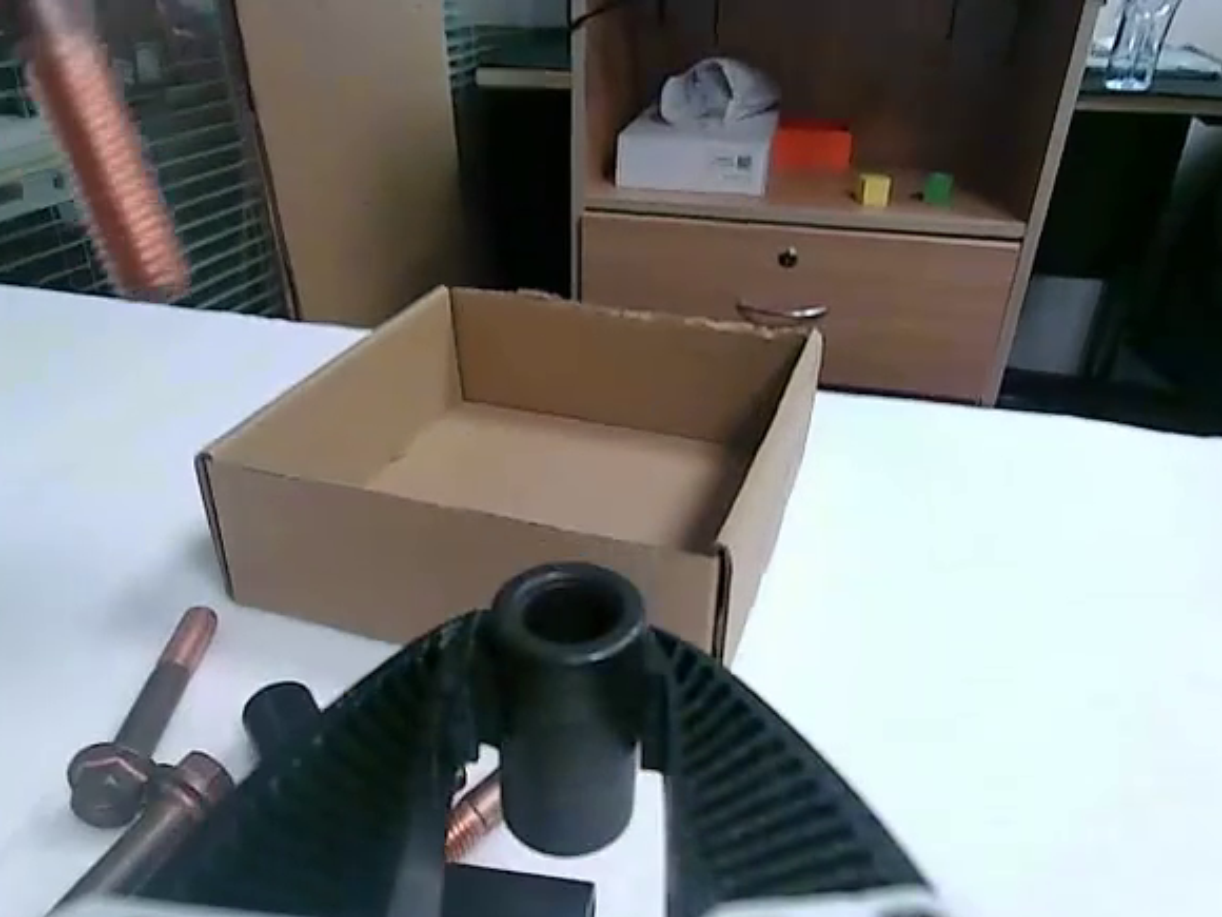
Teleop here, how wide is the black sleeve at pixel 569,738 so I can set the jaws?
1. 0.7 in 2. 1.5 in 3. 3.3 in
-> 1. 0.7 in
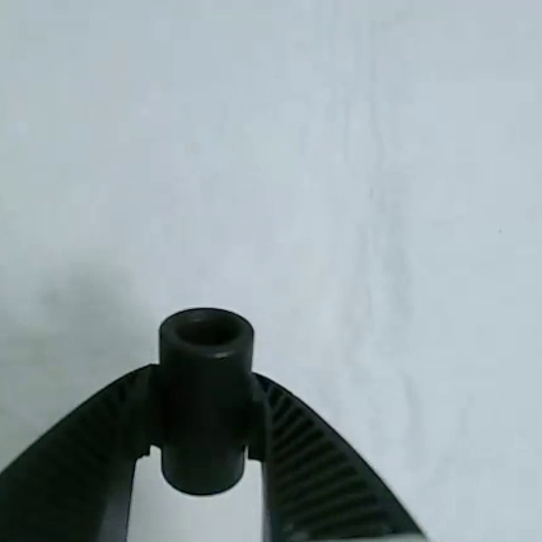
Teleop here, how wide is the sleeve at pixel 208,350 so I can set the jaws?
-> 0.9 in
